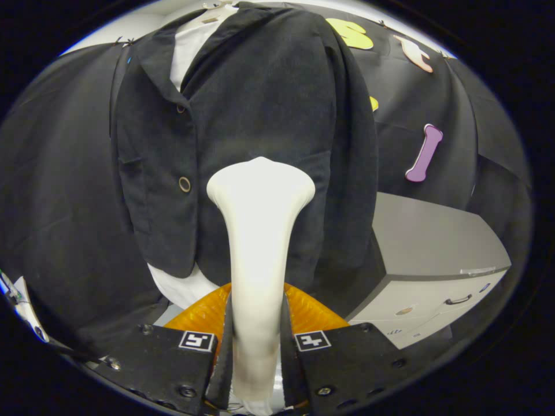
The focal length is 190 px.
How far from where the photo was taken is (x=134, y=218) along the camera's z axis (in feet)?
0.88

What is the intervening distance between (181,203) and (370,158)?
255mm

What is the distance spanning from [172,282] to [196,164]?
27.3 centimetres

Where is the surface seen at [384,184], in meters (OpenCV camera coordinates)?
(0.418, -0.104, 0.635)

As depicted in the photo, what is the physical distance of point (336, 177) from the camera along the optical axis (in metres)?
0.23

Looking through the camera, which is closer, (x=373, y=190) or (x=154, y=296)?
(x=373, y=190)

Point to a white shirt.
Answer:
(187, 44)

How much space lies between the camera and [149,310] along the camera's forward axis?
935 millimetres

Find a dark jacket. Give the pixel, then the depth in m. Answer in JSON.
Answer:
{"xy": [254, 115], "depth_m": 0.195}

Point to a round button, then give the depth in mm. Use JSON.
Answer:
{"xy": [185, 184], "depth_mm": 228}

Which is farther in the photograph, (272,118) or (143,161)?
(143,161)

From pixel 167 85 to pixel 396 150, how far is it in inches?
28.00

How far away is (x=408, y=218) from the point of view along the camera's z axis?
295 mm

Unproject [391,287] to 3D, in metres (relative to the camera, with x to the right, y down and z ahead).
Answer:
(0.154, 0.118, 0.189)

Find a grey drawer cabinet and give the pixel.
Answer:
[434,255]

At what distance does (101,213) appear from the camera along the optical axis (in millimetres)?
568

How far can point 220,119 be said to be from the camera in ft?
0.65

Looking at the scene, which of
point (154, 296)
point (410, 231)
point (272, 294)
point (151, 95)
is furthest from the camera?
point (154, 296)

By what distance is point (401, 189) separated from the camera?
2.091 feet

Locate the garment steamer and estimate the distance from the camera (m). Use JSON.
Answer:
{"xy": [259, 231], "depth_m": 0.128}

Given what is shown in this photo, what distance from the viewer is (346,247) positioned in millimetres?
243

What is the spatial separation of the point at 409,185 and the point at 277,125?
2.269 ft
